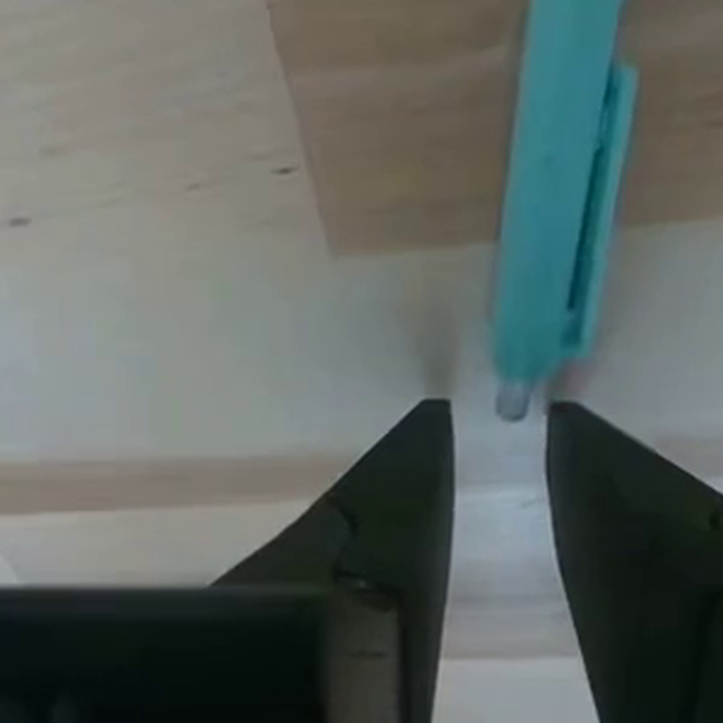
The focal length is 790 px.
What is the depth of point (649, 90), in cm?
8.8
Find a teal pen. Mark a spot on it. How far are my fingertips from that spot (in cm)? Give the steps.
Where the fingertips would meet: at (503, 427), depth: about 10.9 cm
Teal pen: at (565, 121), depth: about 8.5 cm
Forward = object depth - fingertip depth = 8.5 - 10.9 = -2.4 cm
Right of the fingertips: about 0.4 cm
Down from the fingertips: about -3.7 cm
Distance = sqrt(forward^2 + right^2 + down^2) = sqrt((-2.4)^2 + 0.4^2 + (-3.7)^2) = 4.4 cm
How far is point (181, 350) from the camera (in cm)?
11.3
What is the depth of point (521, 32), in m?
0.085
